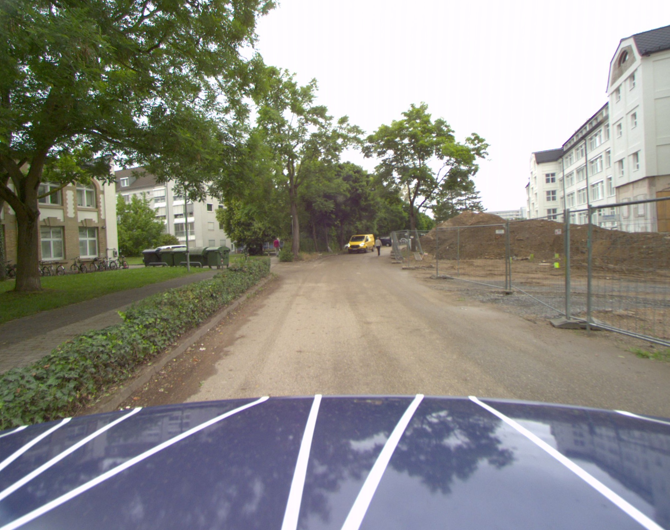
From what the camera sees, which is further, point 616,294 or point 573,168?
point 573,168

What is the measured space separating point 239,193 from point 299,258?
14959 millimetres

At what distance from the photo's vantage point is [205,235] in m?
48.5

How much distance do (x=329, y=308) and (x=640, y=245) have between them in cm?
1456

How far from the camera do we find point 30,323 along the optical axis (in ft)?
20.3

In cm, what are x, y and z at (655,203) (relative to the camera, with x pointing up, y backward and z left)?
(573, -2898, -2932)

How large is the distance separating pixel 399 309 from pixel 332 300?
2.03 m

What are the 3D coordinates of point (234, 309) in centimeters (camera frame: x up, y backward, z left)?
(-106, -716, 243)

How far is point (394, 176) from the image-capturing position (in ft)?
87.3

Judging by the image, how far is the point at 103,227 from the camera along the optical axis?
21432 mm

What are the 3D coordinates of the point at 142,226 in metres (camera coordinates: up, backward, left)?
(4.71, -35.56, 23.86)

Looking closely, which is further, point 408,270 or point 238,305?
point 408,270

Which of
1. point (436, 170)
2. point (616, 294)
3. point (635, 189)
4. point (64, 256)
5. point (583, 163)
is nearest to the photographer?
point (616, 294)

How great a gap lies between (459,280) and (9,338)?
12914mm

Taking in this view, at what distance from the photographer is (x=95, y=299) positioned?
8.43 metres

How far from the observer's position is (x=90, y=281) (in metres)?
13.0

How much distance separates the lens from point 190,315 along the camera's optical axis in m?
4.89

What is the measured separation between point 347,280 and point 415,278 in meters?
2.92

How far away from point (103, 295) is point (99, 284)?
3.85 metres

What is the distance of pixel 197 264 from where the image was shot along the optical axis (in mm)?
18197

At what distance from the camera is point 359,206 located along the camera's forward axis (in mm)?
33778

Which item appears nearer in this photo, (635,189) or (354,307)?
(354,307)

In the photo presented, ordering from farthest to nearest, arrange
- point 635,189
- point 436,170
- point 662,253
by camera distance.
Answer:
point 635,189 → point 436,170 → point 662,253
